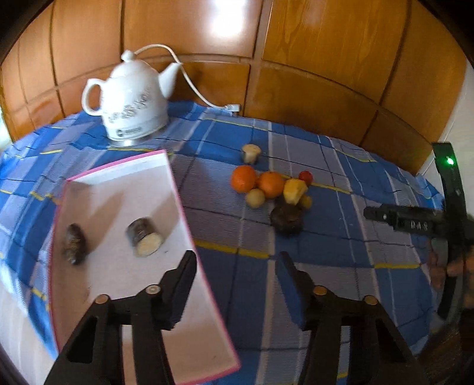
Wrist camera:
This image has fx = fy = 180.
<question>Quick check: is the orange at pixel (244, 177) less than 6.7 cm wide? Answer yes or no.</question>
<answer>Yes.</answer>
<question>With the orange at pixel (244, 177) as reference, answer right or left: where is the white kettle in the image?</question>
<answer>Left.</answer>
<question>Considering only the image's vertical axis, to reach the orange at pixel (244, 177), which way does the white kettle need to move?</question>
<answer>Down.</answer>
